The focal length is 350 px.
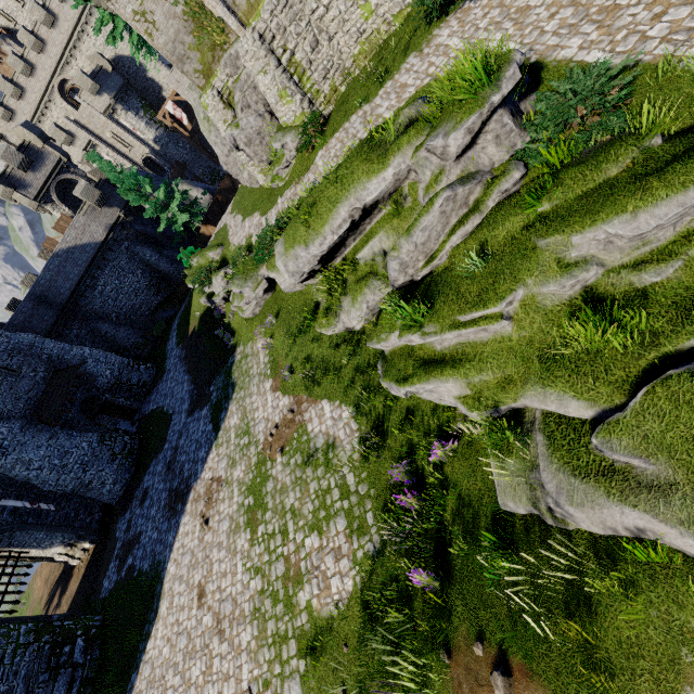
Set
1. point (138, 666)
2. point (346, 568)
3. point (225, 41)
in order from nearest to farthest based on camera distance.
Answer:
point (346, 568) < point (138, 666) < point (225, 41)

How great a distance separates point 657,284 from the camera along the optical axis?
4.99m

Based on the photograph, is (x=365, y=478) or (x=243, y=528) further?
(x=243, y=528)

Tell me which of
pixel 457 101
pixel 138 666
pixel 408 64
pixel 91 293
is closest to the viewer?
pixel 457 101

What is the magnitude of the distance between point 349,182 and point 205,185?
111 ft

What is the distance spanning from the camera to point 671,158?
16.3ft

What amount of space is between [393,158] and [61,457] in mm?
26038

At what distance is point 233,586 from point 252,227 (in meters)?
17.4

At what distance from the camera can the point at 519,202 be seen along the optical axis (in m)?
6.80

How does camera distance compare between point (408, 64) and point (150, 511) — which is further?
point (150, 511)

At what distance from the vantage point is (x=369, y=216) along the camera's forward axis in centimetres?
1062

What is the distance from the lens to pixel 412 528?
8.12 meters

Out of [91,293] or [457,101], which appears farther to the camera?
[91,293]

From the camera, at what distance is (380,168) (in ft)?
29.9

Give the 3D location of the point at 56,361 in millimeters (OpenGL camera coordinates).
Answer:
(-22348, -1128, -26734)

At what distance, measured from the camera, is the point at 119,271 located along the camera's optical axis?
33.9 metres

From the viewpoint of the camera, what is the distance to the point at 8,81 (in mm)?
39969

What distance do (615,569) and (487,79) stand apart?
8.40 meters

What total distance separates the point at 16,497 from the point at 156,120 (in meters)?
44.6

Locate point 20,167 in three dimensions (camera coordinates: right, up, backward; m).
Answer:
(-28.96, 15.90, -30.73)

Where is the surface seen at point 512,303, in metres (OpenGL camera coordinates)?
(2.87, 0.76, -6.02)

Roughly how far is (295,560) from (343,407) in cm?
477

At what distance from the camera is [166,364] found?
96.5 ft
